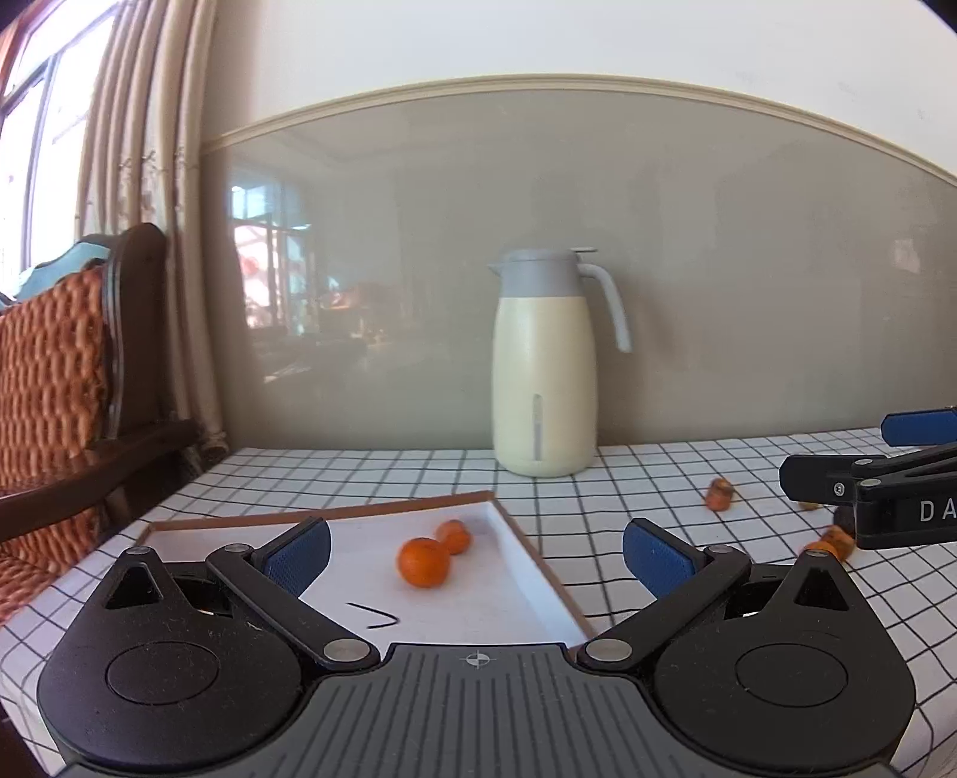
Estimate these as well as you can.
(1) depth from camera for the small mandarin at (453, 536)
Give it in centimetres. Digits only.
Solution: 37.3
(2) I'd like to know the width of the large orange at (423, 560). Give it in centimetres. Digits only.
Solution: 4.0
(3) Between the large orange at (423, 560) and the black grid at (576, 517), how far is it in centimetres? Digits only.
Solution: 18.1
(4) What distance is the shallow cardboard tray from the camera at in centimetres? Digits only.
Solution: 31.9
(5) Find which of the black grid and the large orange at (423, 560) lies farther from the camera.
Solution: black grid
